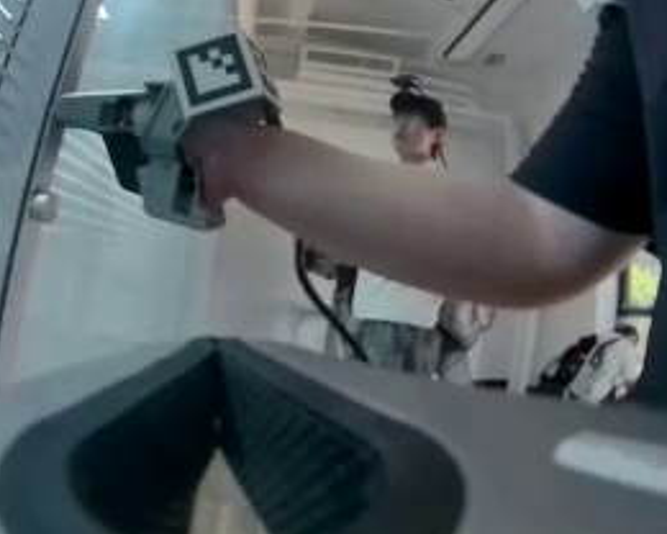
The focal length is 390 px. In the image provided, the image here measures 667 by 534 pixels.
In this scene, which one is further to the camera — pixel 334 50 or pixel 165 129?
pixel 334 50

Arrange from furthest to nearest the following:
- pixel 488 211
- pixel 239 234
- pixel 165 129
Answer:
pixel 239 234
pixel 488 211
pixel 165 129

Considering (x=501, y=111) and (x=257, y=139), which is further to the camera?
(x=501, y=111)

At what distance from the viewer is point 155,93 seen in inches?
9.96

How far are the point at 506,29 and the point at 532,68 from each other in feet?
2.221

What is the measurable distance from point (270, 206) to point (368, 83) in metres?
3.737

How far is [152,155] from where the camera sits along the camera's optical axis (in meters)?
0.266

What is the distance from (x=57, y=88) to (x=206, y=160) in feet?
0.560

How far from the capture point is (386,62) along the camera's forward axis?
3616 millimetres

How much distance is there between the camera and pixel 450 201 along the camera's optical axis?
0.319 m

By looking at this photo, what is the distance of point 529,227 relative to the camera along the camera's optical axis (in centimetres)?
33.3

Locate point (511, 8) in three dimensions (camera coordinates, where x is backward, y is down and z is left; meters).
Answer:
(-2.311, -1.601, -1.331)

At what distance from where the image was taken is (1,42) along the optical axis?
0.193 m

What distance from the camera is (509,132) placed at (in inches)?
157.96

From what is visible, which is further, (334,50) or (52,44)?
(334,50)

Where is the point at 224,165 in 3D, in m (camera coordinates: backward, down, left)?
(-0.282, -0.076, 0.081)

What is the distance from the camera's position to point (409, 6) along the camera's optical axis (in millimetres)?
3109

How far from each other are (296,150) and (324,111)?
355.5cm

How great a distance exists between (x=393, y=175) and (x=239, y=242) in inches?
119.99

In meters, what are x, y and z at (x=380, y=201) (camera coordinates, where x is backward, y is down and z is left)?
(-0.307, -0.049, -0.037)

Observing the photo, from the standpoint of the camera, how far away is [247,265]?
328.1cm

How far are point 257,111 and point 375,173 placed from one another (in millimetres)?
105

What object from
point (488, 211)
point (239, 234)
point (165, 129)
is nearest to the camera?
point (165, 129)
